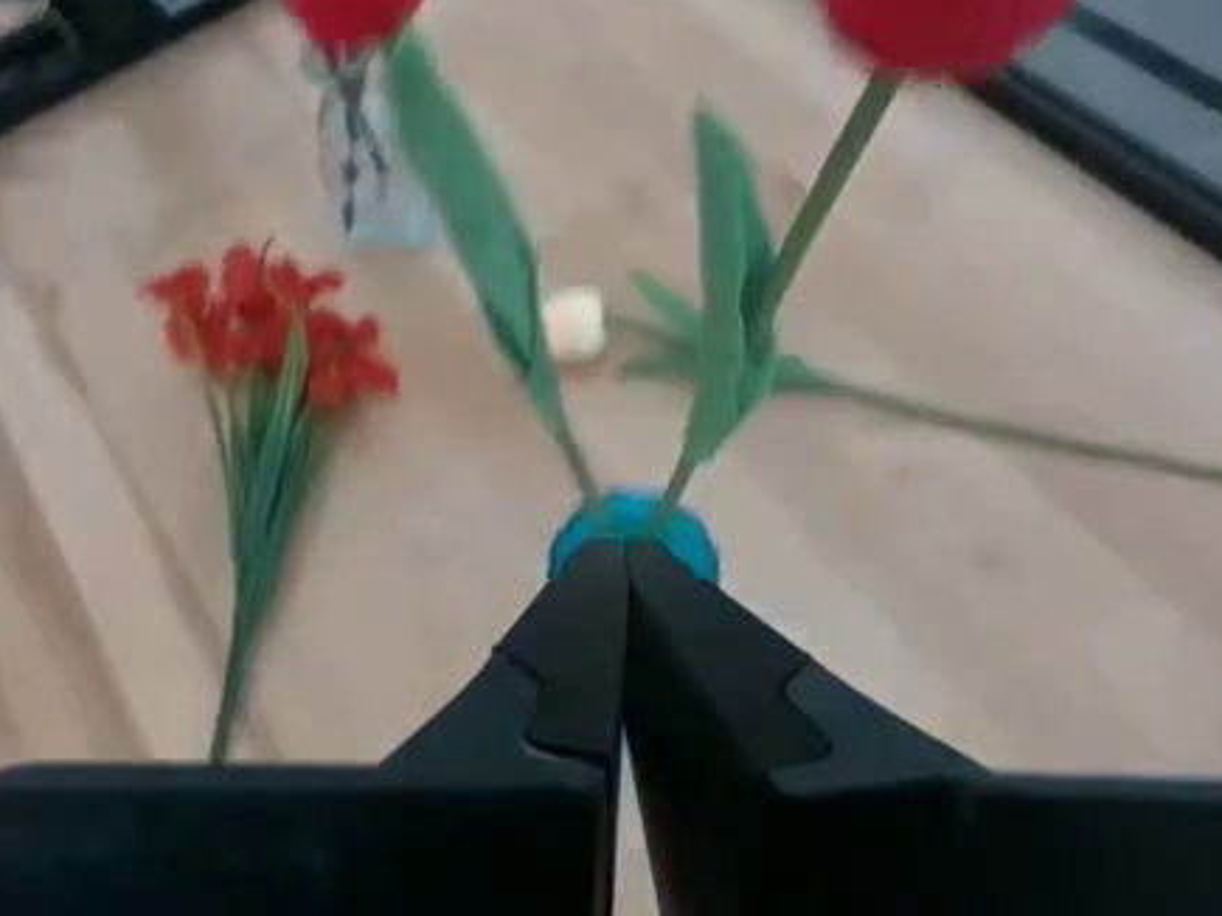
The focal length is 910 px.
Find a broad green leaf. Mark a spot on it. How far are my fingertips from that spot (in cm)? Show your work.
Where the fingertips would meet: pixel (631, 572), depth ≈ 10.9 cm
Broad green leaf: pixel (439, 139), depth ≈ 17.3 cm
Forward = object depth - fingertip depth = 17.3 - 10.9 = 6.4 cm
Right of the fingertips ≈ -3.0 cm
Down from the fingertips ≈ -7.1 cm
Distance = √(forward² + right² + down²) = √(6.4² + (-3.0)² + (-7.1)²) = 10.0 cm
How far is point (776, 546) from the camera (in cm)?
39.9
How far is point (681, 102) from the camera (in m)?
0.537
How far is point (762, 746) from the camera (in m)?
0.061
